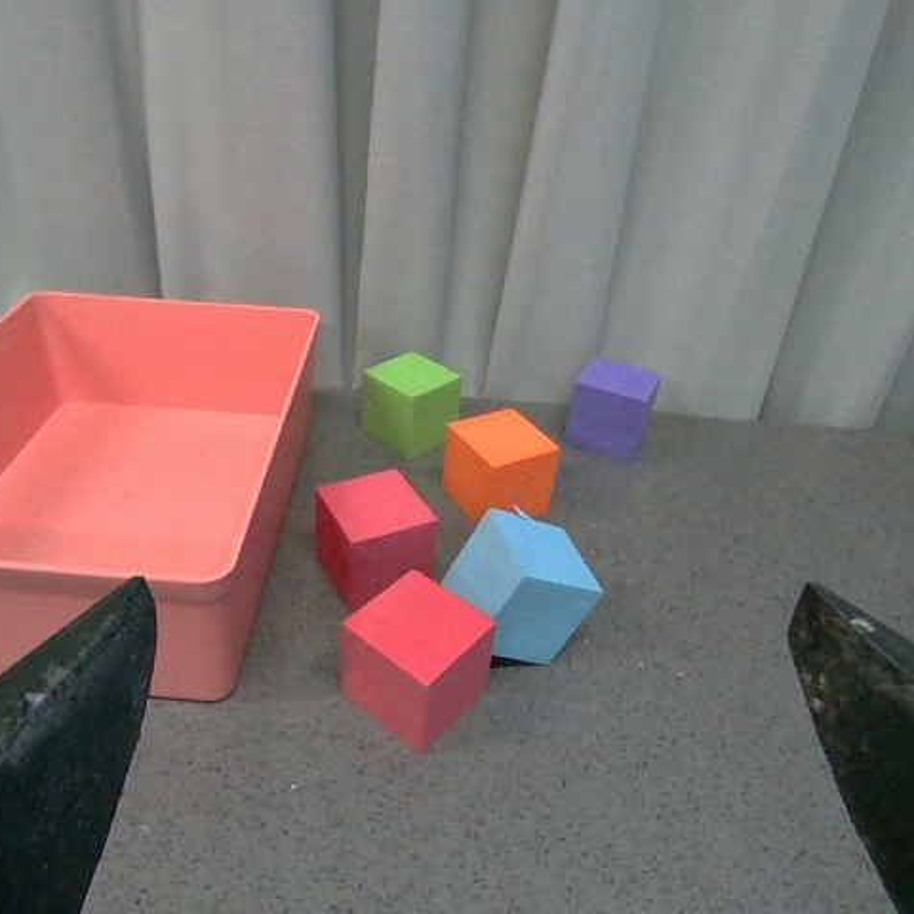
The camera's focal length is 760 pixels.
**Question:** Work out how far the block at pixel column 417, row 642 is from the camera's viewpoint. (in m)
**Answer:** 0.392

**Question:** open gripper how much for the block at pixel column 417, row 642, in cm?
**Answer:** 8.3

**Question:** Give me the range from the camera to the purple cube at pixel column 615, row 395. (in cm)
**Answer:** 62.6

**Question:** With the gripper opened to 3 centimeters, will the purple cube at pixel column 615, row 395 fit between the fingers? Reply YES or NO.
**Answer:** NO.

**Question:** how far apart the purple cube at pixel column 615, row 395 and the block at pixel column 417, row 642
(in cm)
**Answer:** 32.6

